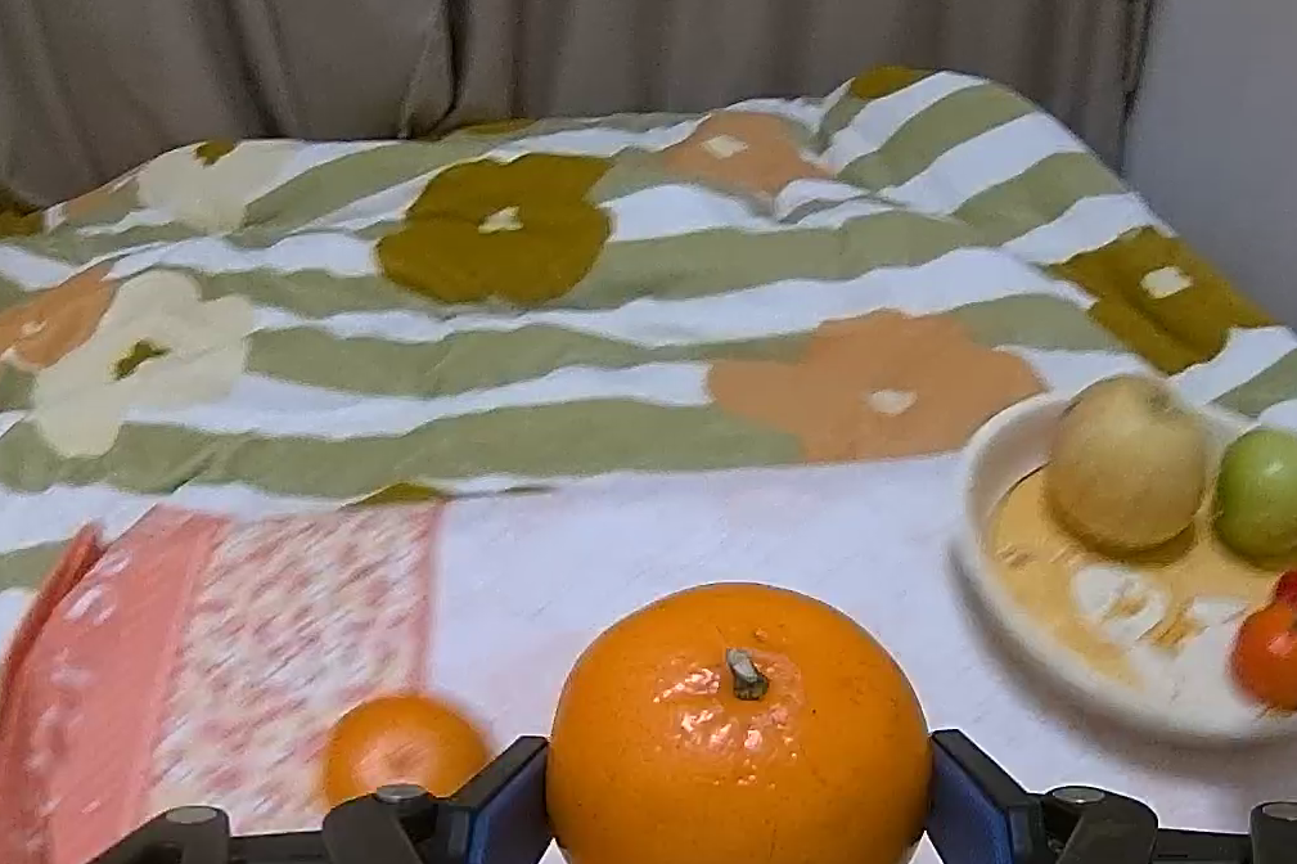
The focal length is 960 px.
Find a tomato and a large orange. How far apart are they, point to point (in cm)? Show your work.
Tomato: pixel (1274, 662), depth ≈ 31.2 cm
Large orange: pixel (739, 748), depth ≈ 12.3 cm
Gap in the image plane ≈ 19.7 cm
Depth gap = 31.2 - 12.3 = 18.9 cm
Total distance = sqrt(gap in the image plane^2 + depth gap^2) = sqrt(19.7^2 + 18.9^2) = 27.3 cm
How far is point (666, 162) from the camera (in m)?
1.034
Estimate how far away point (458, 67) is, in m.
1.129
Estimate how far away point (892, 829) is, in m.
0.127
